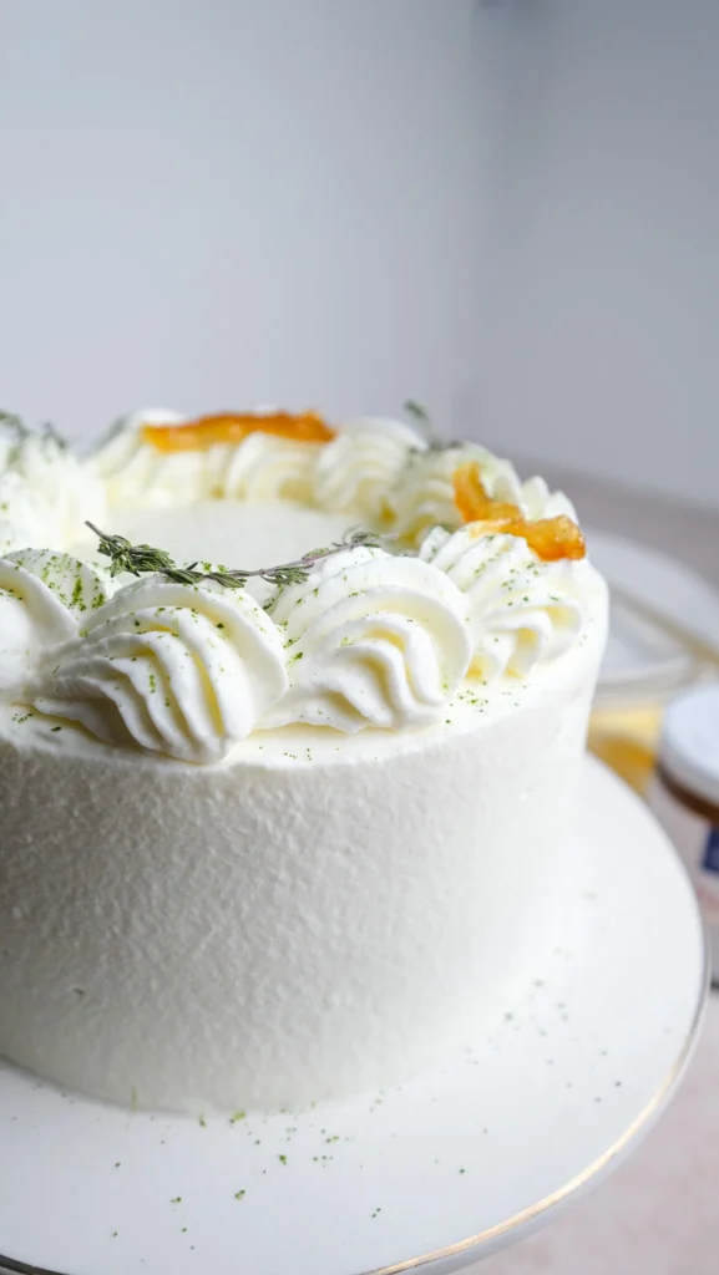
Next: the orange garnish piece seen at (x=234, y=430) or the whipped cream swirl seen at (x=170, y=670), which is closer to the camera?
a. the orange garnish piece
b. the whipped cream swirl
-> b
The thyme sprig seen at (x=218, y=574) is less than 10 cm from camera, true?
a. Yes
b. No
-> b
I want to know how far the point at (x=26, y=163) is from the camera.
a. 29.4 cm
b. 100.1 cm
c. 54.3 cm
d. 184.6 cm
-> c
For this image, determine the depth of the point at (x=15, y=996).
a. 8.1 cm
b. 32.6 cm
c. 12.9 cm
d. 20.5 cm
-> b
